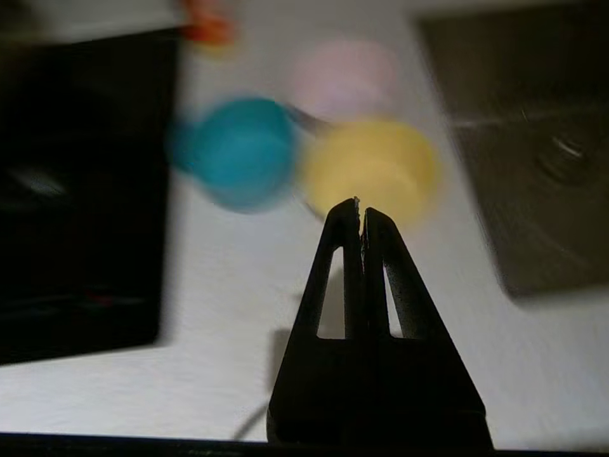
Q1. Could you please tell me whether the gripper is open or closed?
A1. The gripper looks closed, with its fingertips nearly touching.

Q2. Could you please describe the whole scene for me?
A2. A black gripper points over a pale counter where blurry teal, yellow and pink rounded items that look like bowls or cups sit close together. A dark, glossy panel that may be a stovetop is on the left, and a sink is on the right. A small red and orange object is near the top, and the whole background is out of focus.

Q3. If you measured straight from pixel (469, 334) to the yellow bowl near (373, 167) with a ruler, what would you get? Use a full sentence.
A3. Taking depth into account, pixel (469, 334) and the yellow bowl near (373, 167) are 18.2 centimeters apart.

Q4. What's the range from the camera to pixel (506, 395)? Tell me briefly.
A4. The image puts pixel (506, 395) at a depth of 29.9 centimeters.

Q5. Quick one: depth of the yellow bowl near (373, 167)? Use a full sentence.
A5. The distance between the lens and the yellow bowl near (373, 167) is 41.4 centimeters.

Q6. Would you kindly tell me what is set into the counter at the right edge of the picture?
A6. A sink basin

